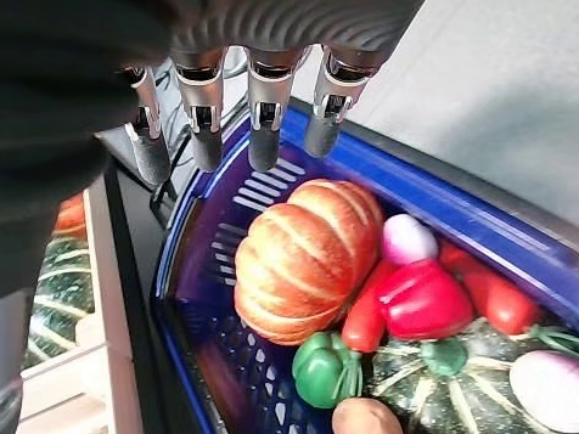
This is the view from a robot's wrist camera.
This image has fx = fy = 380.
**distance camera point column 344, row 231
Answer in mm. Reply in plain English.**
The camera is separated from point column 344, row 231 by 475 millimetres.

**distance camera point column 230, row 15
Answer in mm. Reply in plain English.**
The camera is separated from point column 230, row 15 by 79 millimetres.

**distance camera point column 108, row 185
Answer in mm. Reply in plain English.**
The camera is separated from point column 108, row 185 by 631 millimetres.

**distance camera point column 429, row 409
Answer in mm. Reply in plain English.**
The camera is separated from point column 429, row 409 by 431 millimetres.

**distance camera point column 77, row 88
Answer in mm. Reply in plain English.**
The camera is separated from point column 77, row 88 by 53 millimetres.

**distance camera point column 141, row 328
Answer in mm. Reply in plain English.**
The camera is separated from point column 141, row 328 by 451 millimetres.

